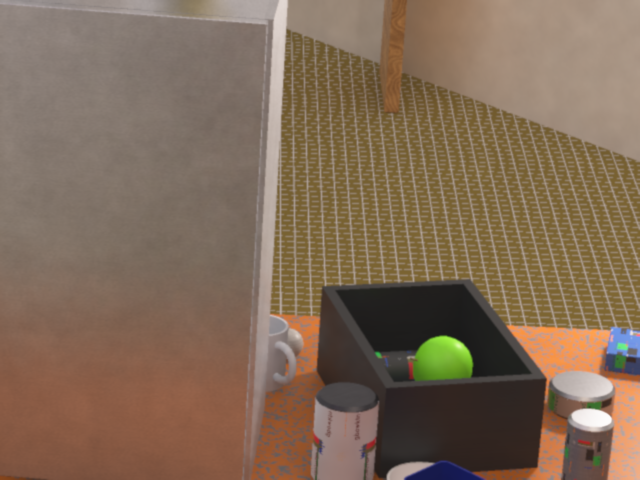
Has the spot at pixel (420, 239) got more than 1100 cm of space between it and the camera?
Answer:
Nope
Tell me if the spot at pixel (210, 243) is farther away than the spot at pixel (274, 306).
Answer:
Nope
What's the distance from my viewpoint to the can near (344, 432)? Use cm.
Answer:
280
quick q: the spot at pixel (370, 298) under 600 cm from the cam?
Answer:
Yep
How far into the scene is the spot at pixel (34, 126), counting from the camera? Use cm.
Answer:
265
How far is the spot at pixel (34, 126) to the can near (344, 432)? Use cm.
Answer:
51
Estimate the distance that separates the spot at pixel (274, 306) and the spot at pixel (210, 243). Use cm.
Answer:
225
